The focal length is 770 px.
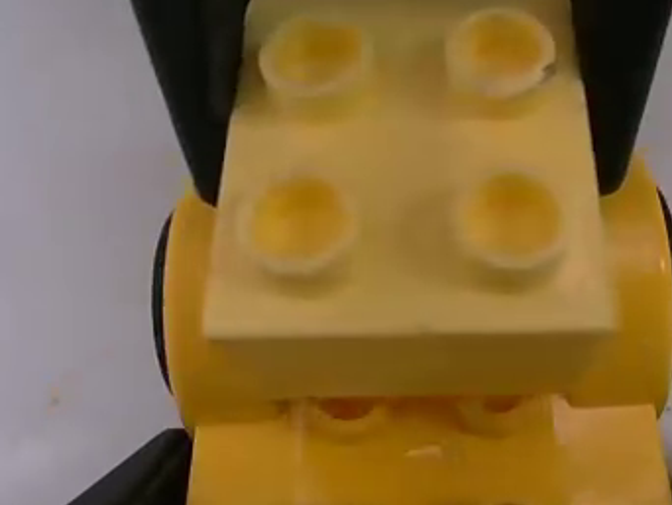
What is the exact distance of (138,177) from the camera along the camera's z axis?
13.0 centimetres

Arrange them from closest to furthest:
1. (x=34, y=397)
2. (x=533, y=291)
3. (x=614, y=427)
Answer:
(x=533, y=291)
(x=614, y=427)
(x=34, y=397)

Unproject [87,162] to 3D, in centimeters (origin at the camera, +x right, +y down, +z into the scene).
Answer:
(-4.1, -1.5, 13.2)

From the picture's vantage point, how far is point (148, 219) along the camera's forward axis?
0.126m

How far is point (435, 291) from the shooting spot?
2.42 inches

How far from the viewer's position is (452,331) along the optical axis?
0.198ft

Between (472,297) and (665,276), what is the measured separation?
1.27 inches

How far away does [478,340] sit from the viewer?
0.201 feet

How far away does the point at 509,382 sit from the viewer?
6.8 cm

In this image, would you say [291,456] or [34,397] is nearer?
[291,456]

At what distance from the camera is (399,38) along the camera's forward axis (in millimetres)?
73

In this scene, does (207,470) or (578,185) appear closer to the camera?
(578,185)

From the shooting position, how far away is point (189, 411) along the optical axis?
8.9 centimetres

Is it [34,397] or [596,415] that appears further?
[34,397]

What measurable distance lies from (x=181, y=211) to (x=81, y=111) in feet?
0.184

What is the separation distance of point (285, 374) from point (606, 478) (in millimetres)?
37

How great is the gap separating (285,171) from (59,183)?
7.5 cm

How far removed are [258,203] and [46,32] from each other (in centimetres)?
10.1

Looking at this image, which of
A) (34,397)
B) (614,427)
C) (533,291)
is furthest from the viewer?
(34,397)

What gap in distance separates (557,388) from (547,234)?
0.016 metres

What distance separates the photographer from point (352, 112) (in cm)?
7.0

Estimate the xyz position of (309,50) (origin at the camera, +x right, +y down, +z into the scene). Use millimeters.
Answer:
(-2, -19, 73)

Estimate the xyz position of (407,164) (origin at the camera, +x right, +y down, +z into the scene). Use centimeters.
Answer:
(0.6, -0.8, 6.7)
